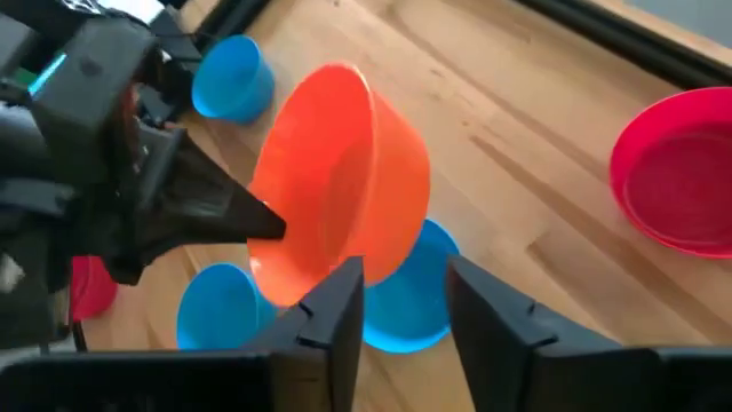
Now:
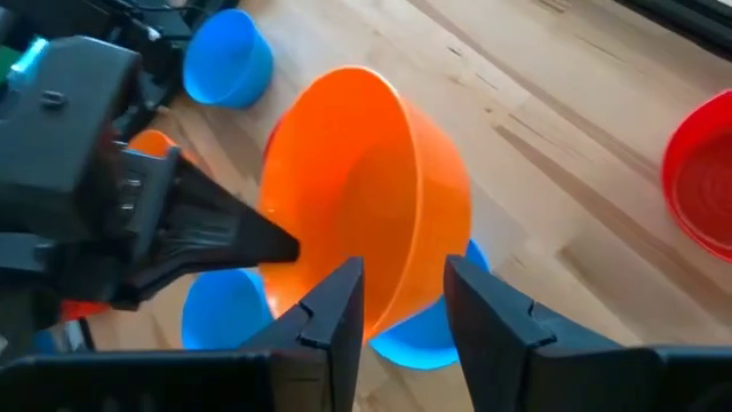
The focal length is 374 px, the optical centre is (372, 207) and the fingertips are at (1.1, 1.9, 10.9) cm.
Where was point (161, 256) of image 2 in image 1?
[162, 217]
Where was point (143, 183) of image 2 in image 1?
[151, 153]
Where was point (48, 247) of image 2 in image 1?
[67, 200]
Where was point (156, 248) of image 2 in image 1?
[157, 209]
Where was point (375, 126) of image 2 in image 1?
[359, 121]
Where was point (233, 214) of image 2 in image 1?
[227, 190]
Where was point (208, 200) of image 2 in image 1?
[206, 175]
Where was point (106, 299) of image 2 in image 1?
[112, 256]
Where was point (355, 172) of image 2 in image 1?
[338, 165]
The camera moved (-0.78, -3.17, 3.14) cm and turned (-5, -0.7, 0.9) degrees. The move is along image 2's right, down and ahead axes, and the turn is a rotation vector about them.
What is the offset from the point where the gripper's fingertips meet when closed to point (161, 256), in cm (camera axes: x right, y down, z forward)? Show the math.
Same point in image 1: (162, 217)
Lens distortion: small
With the camera's turn undone = (162, 217) rotated by (5, 0.7, -0.9) degrees = (168, 188)
Parallax in y = 188 − 256 = -68 px
Pixels from centre = 188 − 207 = -19 px
Depth = (focal length × move down − pixels from centre × move ahead) / parallax = (374 × (-3.17) − (-19) × 3.14) / (-68) = (-1185.58 − (-59.66)) / (-68) = -1125.92 / (-68) = 16.6 cm
Right of the camera = (x − centre x) × depth / focal length = (161 − 372) × 16.6 / 374 = -9.4 cm
Down from the camera = (y − centre y) × depth / focal length = (256 − 207) × 16.6 / 374 = 2.2 cm
Offset = (right, down, depth) − fingertips = (-9.4, 2.2, 16.6) − (1.1, 1.9, 10.9) = (-10.5, 0.3, 5.7) cm
Would the fingertips close on that exact spot? no
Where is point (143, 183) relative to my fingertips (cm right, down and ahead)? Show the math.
Same point in image 1: (151, 153)
Lens distortion: small
With the camera's turn undone = (151, 153) rotated by (5, 0.7, -0.9) degrees = (153, 123)
Parallax in y = 123 − 183 = -60 px
Pixels from centre = 123 − 207 = -84 px
Depth = (focal length × move down − pixels from centre × move ahead) / parallax = (374 × (-3.17) − (-84) × 3.14) / (-60) = (-1185.58 − (-263.76)) / (-60) = -921.82 / (-60) = 15.4 cm
Right of the camera = (x − centre x) × depth / focal length = (143 − 372) × 15.4 / 374 = -9.4 cm
Down from the camera = (y − centre y) × depth / focal length = (183 − 207) × 15.4 / 374 = -1.0 cm
Offset = (right, down, depth) − fingertips = (-9.4, -1.0, 15.4) − (1.1, 1.9, 10.9) = (-10.5, -2.9, 4.5) cm
Would the fingertips close on that exact spot? no
